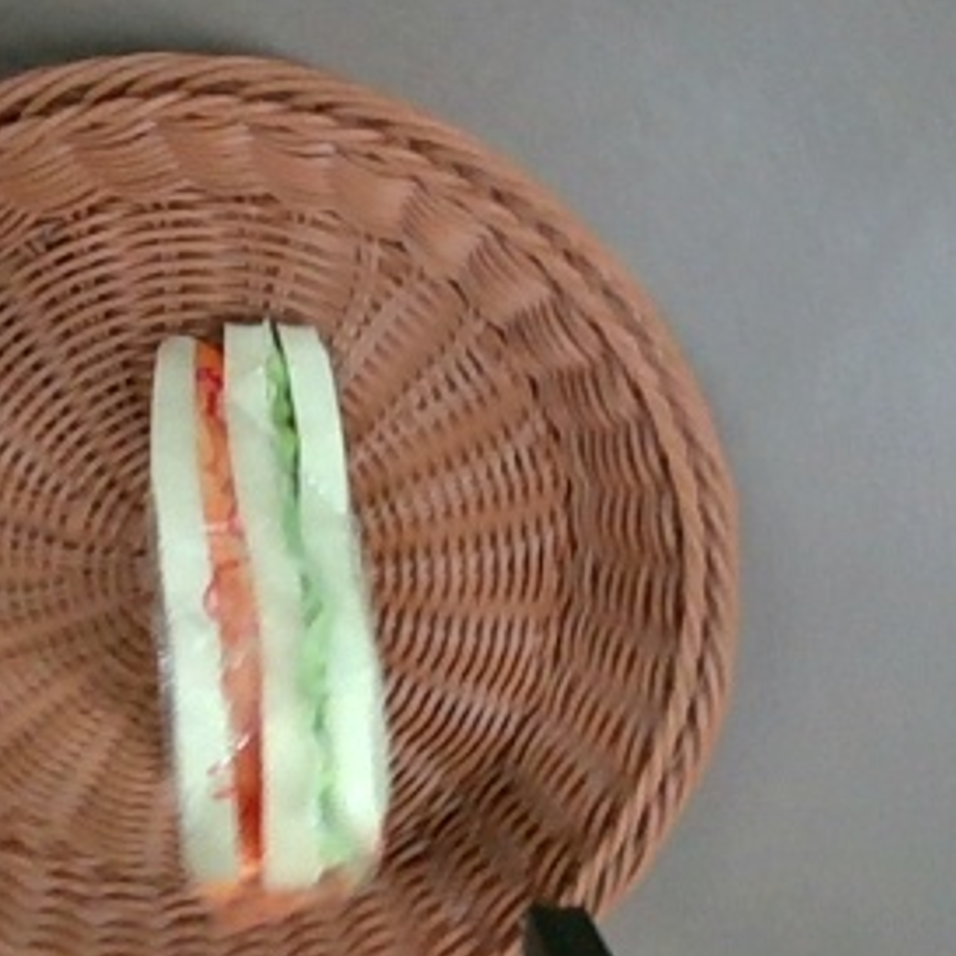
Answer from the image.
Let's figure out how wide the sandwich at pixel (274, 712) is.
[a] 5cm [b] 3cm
a
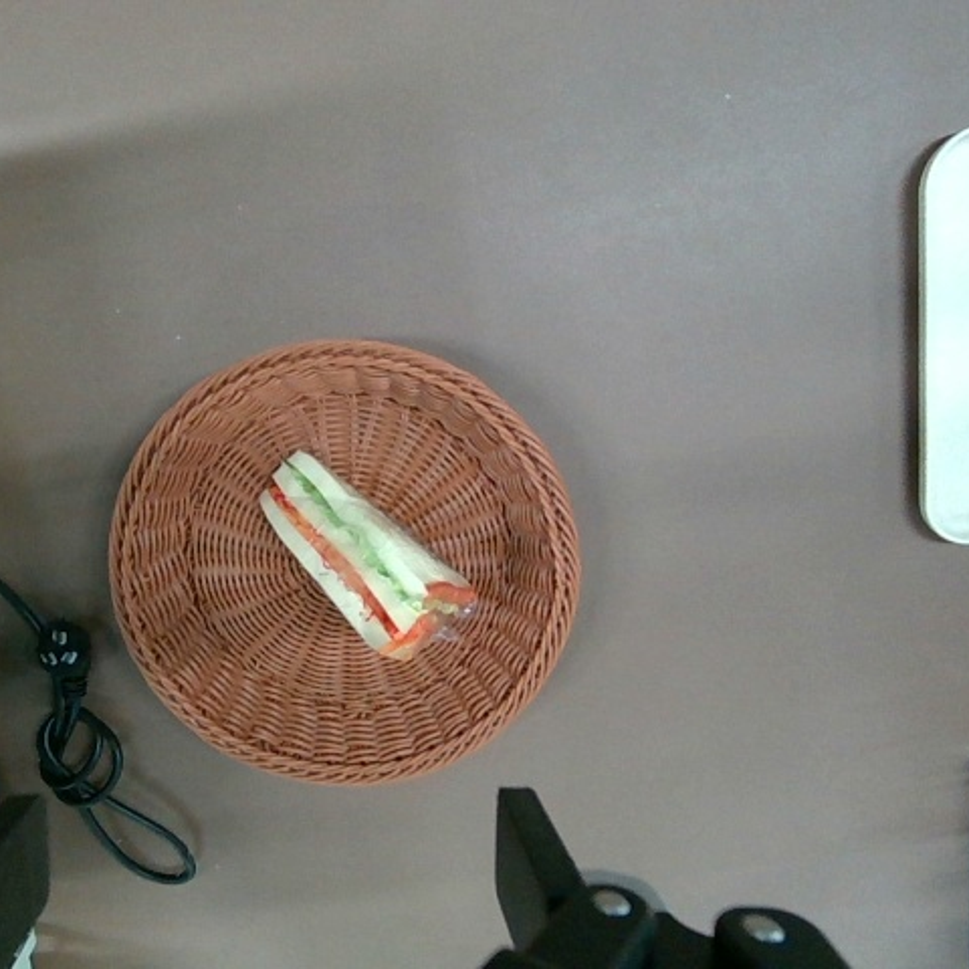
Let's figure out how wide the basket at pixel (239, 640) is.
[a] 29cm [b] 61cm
a
